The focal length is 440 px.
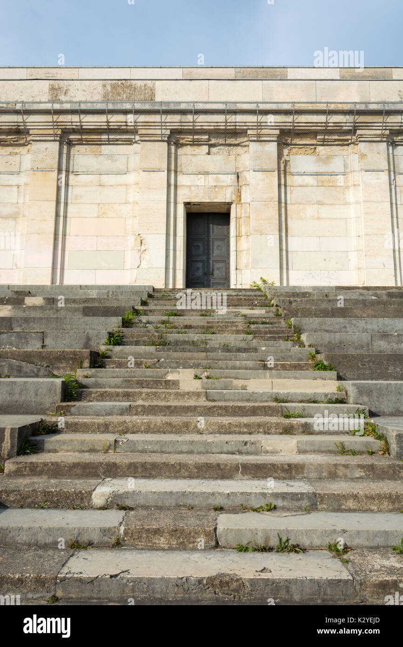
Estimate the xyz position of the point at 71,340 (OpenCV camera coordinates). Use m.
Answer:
(-2.38, 0.32, 8.08)

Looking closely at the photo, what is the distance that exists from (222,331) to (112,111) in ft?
34.1

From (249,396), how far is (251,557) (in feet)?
9.79

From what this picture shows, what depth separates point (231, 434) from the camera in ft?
17.7

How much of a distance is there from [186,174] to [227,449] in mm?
12222

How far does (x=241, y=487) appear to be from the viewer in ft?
14.0

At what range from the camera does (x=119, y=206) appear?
49.8 ft

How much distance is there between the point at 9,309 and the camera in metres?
9.35

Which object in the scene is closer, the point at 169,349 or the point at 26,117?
the point at 169,349

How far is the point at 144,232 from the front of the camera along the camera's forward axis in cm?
1470

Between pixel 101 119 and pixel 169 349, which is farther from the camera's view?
pixel 101 119

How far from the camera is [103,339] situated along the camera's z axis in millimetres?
8047

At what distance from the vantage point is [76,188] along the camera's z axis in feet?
50.1

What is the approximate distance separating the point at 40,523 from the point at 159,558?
3.57 feet

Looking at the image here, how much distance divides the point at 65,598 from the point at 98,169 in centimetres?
1453

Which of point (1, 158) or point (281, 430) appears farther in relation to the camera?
point (1, 158)

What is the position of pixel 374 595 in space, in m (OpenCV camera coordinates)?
(1.22, 1.92, 3.11)

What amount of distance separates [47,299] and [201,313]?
3.63m

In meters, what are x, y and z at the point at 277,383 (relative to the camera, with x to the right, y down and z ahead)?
(1.14, 0.90, 6.64)

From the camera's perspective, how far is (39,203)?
14859mm

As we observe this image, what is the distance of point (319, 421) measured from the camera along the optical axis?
5.47 metres
